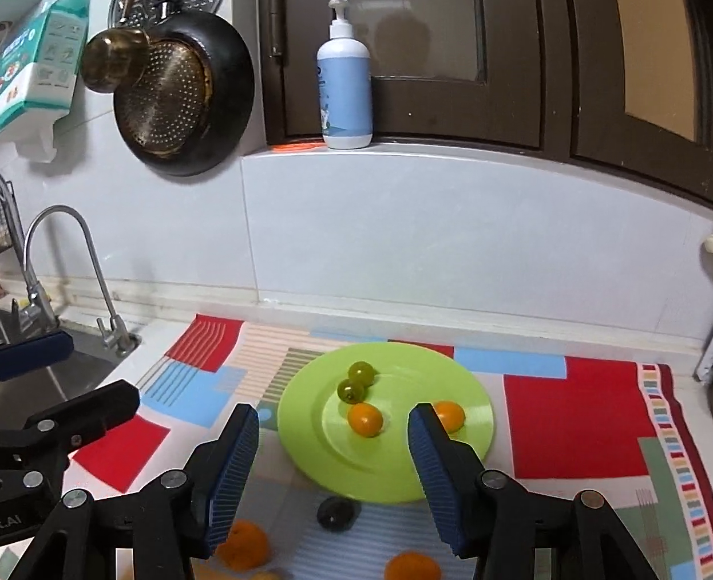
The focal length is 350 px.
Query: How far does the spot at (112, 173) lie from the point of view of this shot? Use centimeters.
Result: 44.1 centimeters
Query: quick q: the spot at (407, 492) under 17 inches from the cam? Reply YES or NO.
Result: YES
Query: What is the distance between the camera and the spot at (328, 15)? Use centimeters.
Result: 35.3 centimeters
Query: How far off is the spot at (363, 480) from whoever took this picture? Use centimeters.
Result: 27.1 centimeters
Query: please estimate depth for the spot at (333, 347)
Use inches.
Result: 17.6 inches
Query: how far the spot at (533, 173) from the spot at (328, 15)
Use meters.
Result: 0.319 meters
